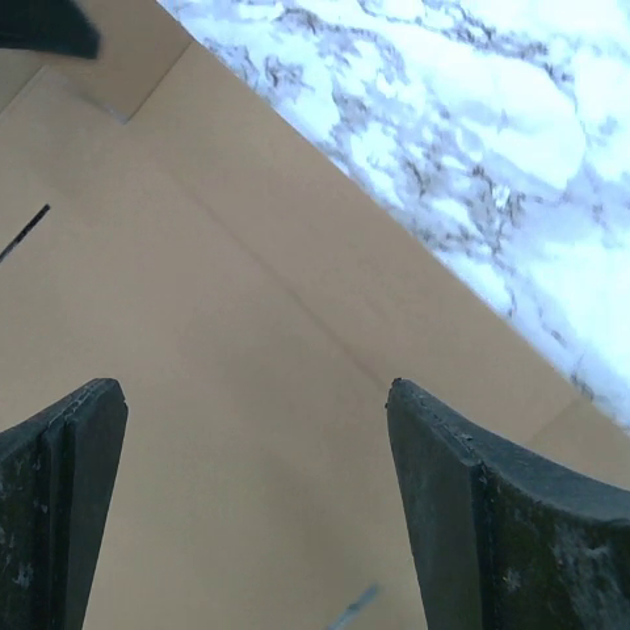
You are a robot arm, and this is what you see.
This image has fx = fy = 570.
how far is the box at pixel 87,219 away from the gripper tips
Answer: 19.9 cm.
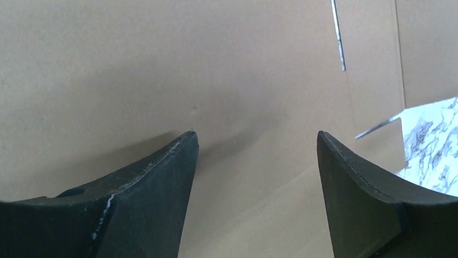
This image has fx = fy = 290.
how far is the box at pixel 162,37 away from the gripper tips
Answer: 7.1 cm.
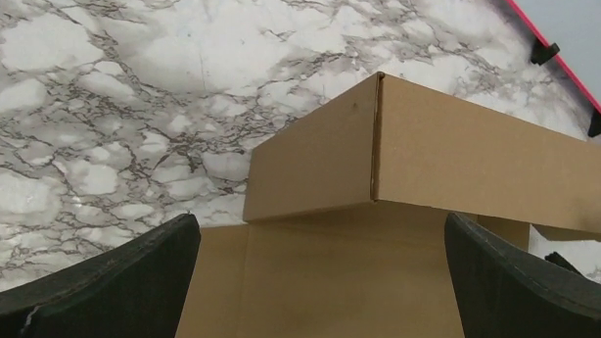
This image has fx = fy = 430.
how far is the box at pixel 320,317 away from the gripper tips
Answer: 23.3 cm.
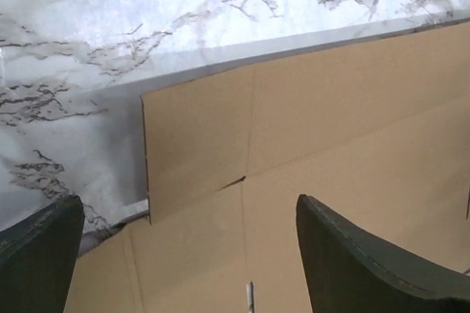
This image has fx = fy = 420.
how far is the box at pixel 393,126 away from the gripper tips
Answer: 18.5 cm.
